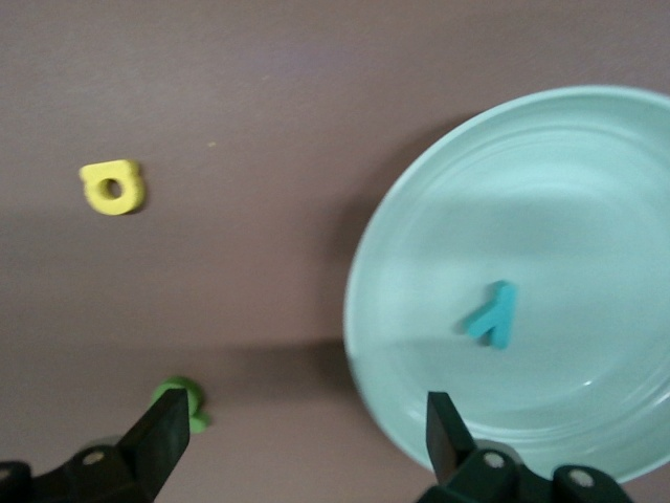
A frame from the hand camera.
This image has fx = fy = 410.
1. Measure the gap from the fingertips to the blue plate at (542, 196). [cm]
~14.2 cm.
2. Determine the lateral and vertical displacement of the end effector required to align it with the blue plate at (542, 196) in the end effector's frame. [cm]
Right 10.9 cm / up 8.3 cm.
